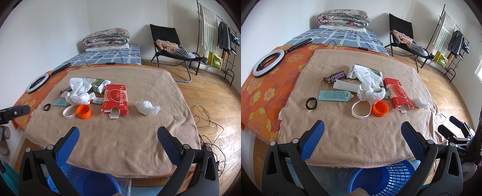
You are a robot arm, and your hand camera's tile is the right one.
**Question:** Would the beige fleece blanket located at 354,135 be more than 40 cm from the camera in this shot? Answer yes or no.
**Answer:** No

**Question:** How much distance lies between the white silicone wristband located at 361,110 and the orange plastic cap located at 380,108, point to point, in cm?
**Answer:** Looks like 5.6 cm.

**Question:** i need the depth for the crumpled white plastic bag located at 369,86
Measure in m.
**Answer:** Approximately 0.248 m.

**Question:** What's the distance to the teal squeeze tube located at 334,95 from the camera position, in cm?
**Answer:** Its depth is about 25.8 cm.

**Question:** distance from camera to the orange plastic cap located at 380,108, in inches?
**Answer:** Around 10.4 in.

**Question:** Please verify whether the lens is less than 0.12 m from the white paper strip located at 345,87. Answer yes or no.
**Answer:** No

